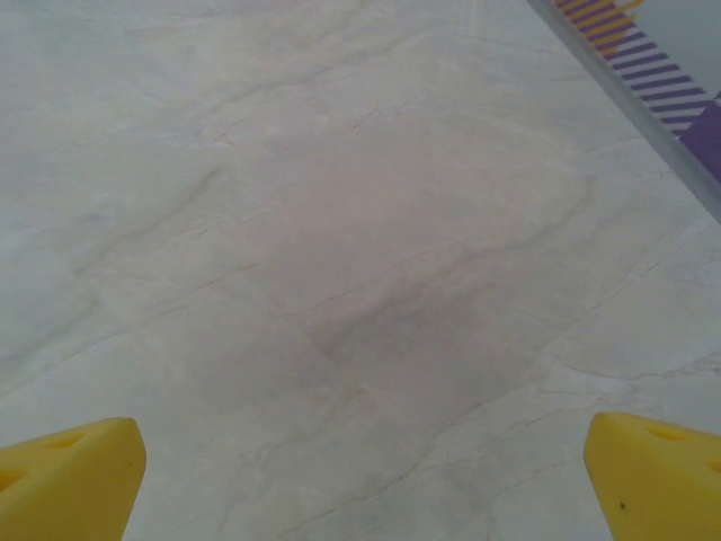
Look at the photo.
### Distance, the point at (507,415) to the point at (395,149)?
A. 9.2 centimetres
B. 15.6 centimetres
B. 15.6 centimetres

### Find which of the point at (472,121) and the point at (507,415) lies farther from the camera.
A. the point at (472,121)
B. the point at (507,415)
A. the point at (472,121)

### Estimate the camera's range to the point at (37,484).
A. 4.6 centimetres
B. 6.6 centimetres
B. 6.6 centimetres

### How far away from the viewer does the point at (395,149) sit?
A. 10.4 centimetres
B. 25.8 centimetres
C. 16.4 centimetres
B. 25.8 centimetres

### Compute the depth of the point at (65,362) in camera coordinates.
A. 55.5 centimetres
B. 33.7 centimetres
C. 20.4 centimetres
C. 20.4 centimetres

